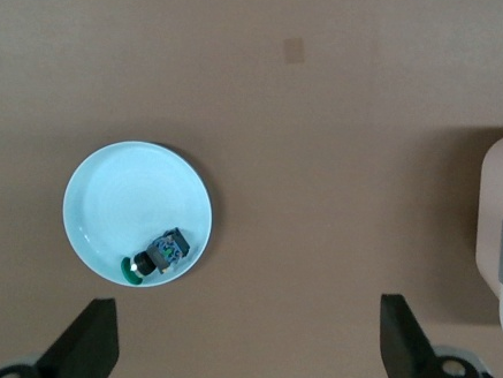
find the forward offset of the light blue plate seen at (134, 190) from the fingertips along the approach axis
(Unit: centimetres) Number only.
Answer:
39.5
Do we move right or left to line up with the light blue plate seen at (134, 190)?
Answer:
left
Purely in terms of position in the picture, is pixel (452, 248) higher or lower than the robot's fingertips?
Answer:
higher
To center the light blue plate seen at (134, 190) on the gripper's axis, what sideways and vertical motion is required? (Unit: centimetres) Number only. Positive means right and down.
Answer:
(-17.4, 4.2)
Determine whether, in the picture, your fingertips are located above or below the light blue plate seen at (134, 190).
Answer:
below
